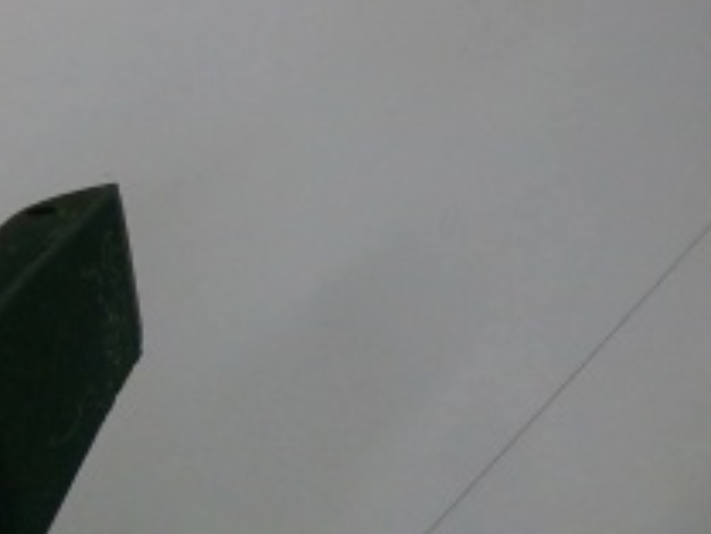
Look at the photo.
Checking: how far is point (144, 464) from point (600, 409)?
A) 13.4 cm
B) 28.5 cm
A
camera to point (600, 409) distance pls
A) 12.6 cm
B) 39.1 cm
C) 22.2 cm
C
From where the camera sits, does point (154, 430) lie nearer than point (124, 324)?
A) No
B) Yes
A
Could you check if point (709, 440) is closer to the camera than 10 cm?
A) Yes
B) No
B
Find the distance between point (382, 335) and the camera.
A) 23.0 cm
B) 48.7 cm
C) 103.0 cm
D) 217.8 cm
A
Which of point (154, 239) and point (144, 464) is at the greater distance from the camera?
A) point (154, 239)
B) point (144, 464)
A
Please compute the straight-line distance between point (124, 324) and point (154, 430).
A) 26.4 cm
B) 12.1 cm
B
